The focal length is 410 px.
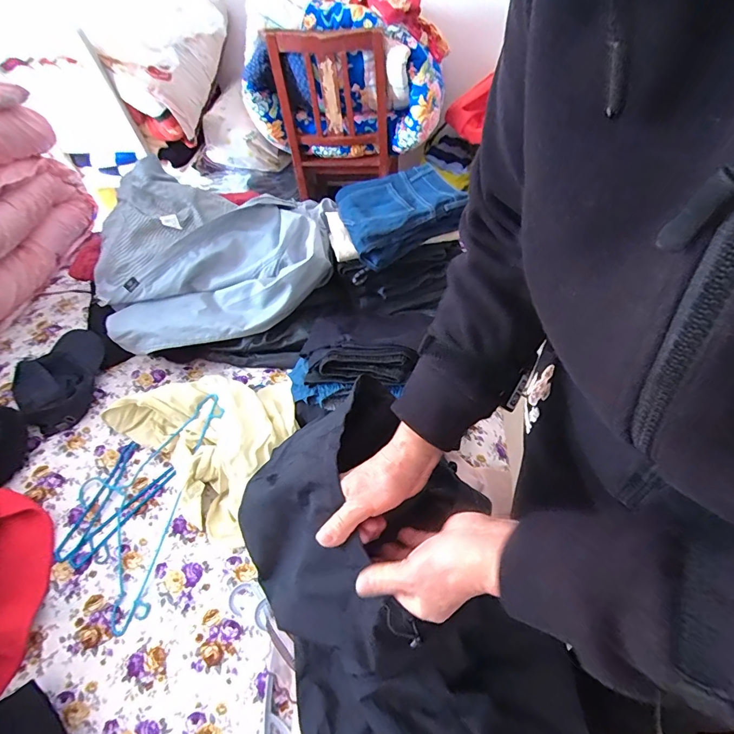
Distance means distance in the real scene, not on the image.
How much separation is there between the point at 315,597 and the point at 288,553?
61 mm

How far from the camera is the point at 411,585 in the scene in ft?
1.096

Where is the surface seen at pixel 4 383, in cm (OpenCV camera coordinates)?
(-84.4, 3.8, 95.4)

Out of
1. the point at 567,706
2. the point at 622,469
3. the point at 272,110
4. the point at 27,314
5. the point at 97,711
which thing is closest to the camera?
the point at 622,469

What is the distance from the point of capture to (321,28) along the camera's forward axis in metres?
1.268

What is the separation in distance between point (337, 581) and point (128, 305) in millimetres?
809

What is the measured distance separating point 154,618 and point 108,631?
7.3 cm

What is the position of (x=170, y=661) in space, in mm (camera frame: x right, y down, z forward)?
(-289, 433, 604)

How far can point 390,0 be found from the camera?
1263 millimetres

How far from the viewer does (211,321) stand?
922mm

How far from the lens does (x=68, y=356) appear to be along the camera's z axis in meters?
0.945

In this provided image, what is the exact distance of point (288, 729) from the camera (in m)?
0.538

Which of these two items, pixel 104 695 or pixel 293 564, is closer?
pixel 293 564

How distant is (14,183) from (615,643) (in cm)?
145.7

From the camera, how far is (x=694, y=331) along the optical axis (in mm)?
124

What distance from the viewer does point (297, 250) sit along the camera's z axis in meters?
0.957

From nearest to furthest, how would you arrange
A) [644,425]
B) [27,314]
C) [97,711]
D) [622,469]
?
[644,425]
[622,469]
[97,711]
[27,314]

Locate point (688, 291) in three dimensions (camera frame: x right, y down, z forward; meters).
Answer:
(0.095, -0.022, 0.122)

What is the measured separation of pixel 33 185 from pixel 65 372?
22.51 inches

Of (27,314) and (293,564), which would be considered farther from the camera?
(27,314)

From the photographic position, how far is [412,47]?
4.312 ft

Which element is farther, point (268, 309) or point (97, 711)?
point (268, 309)

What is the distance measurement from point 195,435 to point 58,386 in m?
0.364
